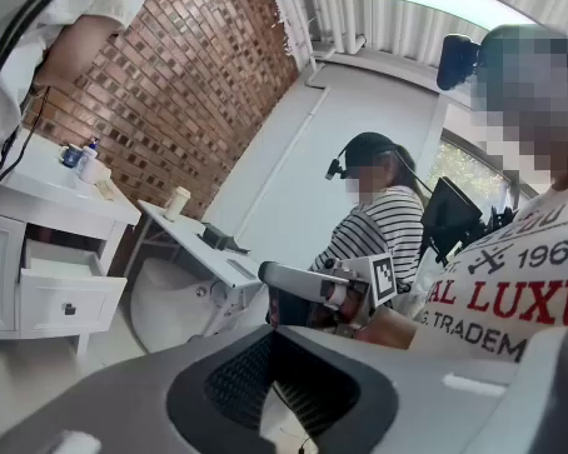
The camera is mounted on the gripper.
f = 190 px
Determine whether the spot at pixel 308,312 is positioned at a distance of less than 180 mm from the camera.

No

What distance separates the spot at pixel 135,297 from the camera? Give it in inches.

That's 37.5 in.

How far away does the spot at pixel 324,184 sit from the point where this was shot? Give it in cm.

Roughly 142.1 cm from the viewpoint.

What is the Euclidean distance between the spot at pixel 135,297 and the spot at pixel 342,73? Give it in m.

Around 2.717 m, point to point.

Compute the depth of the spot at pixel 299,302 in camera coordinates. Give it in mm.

I'd say 235 mm.

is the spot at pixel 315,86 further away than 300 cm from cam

No

